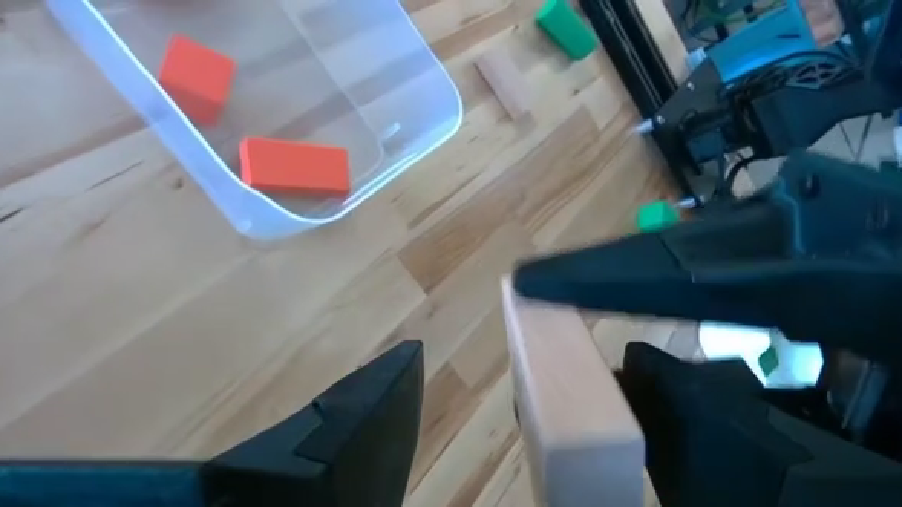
How far forward is the pale wood block at (495, 63), measured from the fingertips along where the gripper points? Reply in plain English.
=> 384 mm more.
What lateral offset do the fingertips have to make up to be aligned with the pale wood block at (495, 63)? Reply in plain English.
=> Something like 5 mm to the left.
camera view, up or down, to get the fingers pointed at the pale wood block at (495, 63)
Reply in plain English.
=> Shift up, then it points at the pale wood block at (495, 63).
